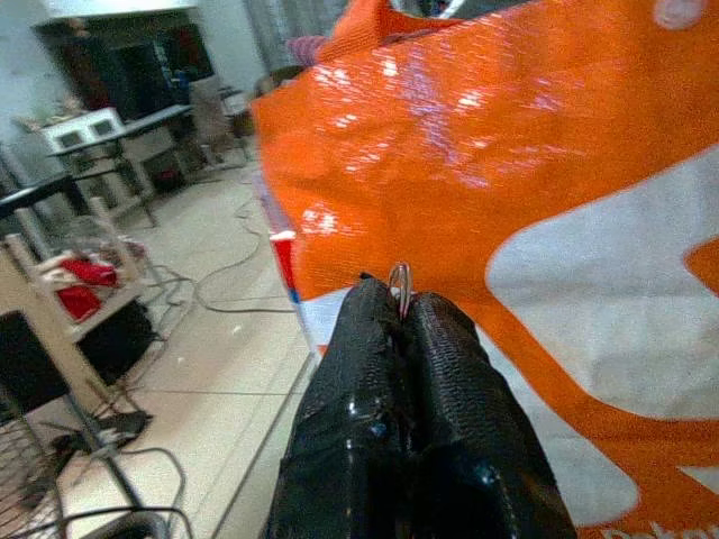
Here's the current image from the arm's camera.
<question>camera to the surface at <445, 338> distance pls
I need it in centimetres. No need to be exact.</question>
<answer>roughly 7 cm</answer>
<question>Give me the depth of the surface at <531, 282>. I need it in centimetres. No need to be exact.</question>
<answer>roughly 16 cm</answer>
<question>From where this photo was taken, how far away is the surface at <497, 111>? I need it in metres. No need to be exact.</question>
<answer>roughly 0.15 m</answer>
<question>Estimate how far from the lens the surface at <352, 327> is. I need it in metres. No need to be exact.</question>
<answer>roughly 0.07 m</answer>
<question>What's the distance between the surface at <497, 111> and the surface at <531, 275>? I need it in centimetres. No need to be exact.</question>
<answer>roughly 6 cm</answer>
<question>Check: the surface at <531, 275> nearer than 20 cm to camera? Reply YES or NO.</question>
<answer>YES</answer>
